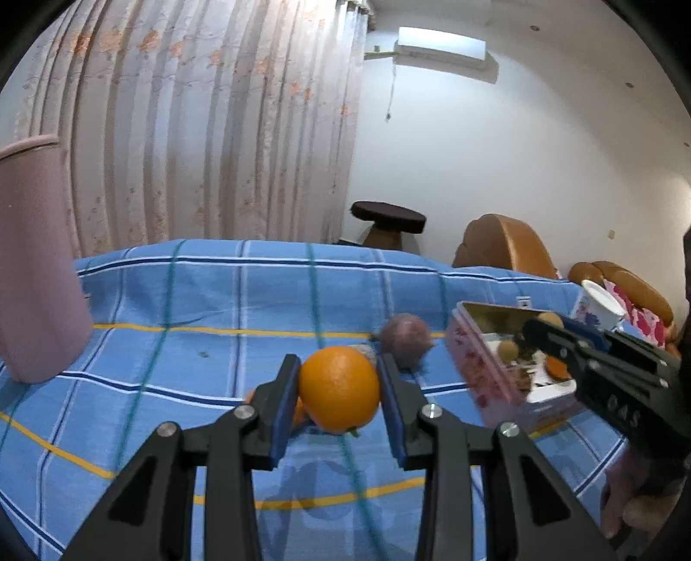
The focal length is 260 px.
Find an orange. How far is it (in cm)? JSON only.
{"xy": [339, 389], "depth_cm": 9.8}
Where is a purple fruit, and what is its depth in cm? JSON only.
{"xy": [406, 335], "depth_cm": 21.9}
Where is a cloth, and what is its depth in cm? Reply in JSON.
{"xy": [172, 302], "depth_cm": 23.5}
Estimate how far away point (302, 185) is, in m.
1.71
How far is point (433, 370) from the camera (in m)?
0.24
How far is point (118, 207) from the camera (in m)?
0.62
